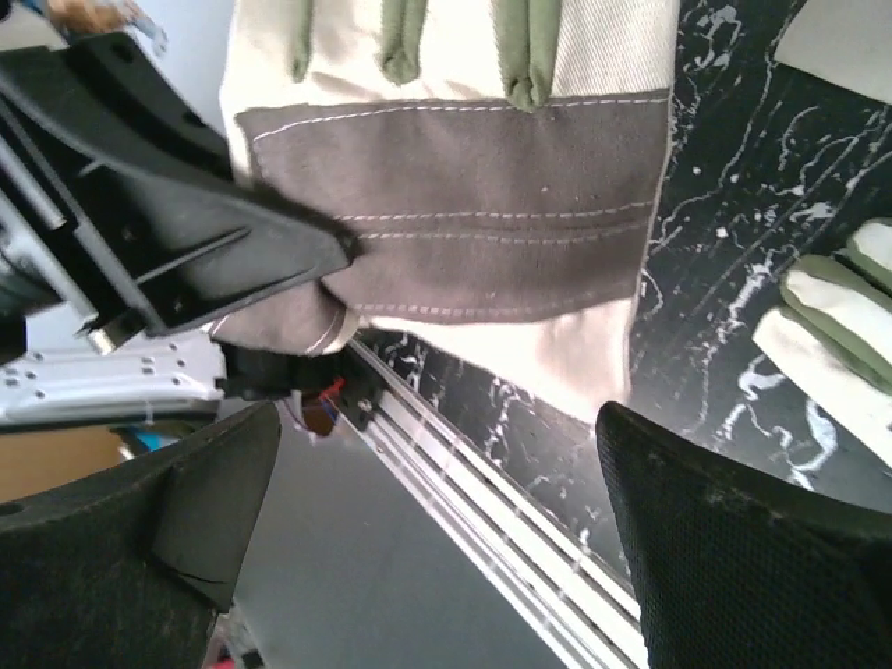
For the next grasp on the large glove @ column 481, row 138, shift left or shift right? I'm going with right.
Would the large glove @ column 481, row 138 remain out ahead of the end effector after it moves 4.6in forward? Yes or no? No
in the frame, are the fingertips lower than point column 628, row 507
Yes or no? No.
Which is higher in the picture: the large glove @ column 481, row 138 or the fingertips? The large glove @ column 481, row 138 is higher in the picture.
